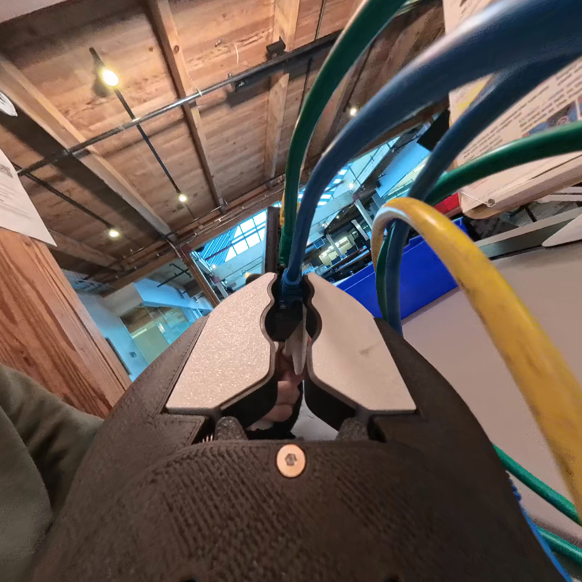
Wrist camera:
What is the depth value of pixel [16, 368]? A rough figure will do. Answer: About 66 cm.
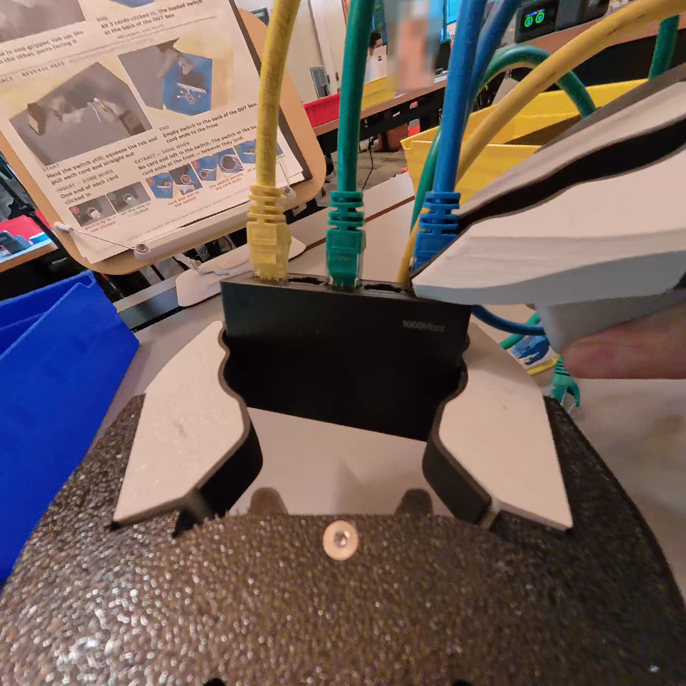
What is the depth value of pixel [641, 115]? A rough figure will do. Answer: About 8 cm.
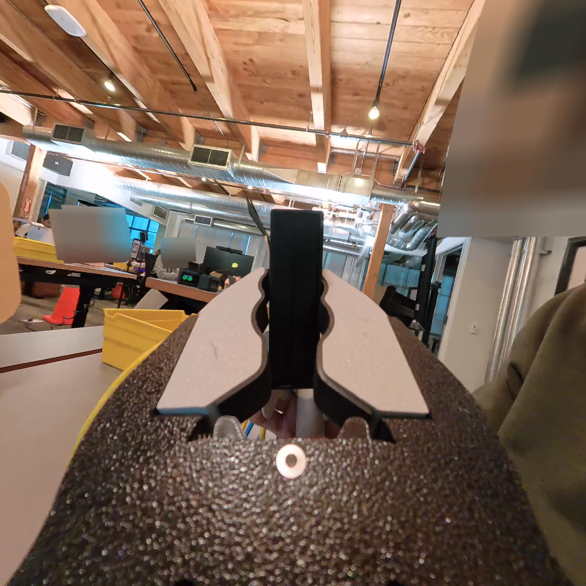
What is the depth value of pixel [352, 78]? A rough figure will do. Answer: About 277 cm.
